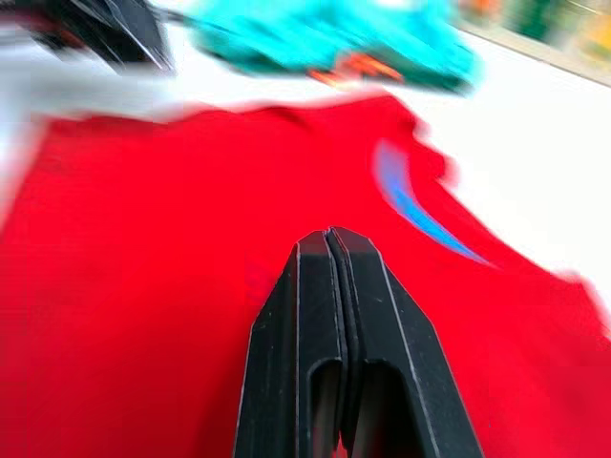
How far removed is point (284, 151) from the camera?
0.675 feet

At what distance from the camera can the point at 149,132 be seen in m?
0.192

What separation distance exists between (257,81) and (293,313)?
280mm

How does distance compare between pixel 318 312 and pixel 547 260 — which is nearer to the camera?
pixel 318 312

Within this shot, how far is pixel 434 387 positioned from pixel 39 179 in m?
0.176

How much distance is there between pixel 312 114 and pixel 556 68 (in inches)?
19.17

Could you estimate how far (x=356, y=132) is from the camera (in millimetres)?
232

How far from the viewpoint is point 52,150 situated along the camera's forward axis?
17.3 cm

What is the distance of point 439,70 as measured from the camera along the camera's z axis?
0.350 m

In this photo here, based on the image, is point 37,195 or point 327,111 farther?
point 327,111

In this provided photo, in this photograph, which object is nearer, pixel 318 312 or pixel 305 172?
pixel 318 312

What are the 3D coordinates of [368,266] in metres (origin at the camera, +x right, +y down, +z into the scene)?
(0.012, 0.008, 0.070)

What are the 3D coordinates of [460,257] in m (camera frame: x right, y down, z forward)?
(0.070, 0.015, 0.170)

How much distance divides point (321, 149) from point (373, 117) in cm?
5.6

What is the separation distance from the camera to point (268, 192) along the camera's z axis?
0.177 m

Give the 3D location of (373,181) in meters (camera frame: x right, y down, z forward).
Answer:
(0.037, -0.023, 0.204)

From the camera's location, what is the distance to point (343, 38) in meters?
0.351

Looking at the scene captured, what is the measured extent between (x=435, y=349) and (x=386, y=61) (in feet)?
1.110

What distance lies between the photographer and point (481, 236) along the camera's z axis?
0.615ft

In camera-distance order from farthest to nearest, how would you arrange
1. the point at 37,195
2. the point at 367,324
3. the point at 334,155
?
the point at 334,155
the point at 37,195
the point at 367,324

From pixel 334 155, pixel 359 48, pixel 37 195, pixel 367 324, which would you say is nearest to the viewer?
pixel 367 324

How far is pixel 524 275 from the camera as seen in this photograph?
16.6 cm
